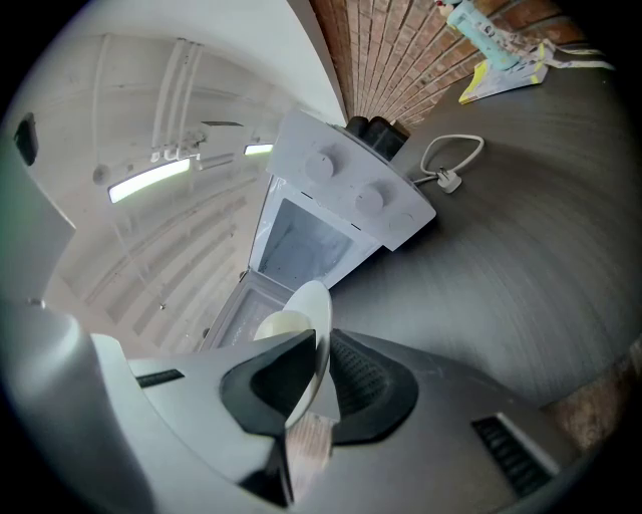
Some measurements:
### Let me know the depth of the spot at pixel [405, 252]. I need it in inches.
Roughly 9.5 inches

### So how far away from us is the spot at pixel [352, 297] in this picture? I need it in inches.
Roughly 12.6 inches

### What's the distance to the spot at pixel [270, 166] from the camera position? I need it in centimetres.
Roughly 19.3 centimetres

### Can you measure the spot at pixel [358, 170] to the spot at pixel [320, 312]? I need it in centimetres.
Roughly 17.2 centimetres

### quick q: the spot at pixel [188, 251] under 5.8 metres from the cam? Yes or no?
Yes

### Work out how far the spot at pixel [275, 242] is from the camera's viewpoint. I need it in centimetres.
Roughly 53.0 centimetres

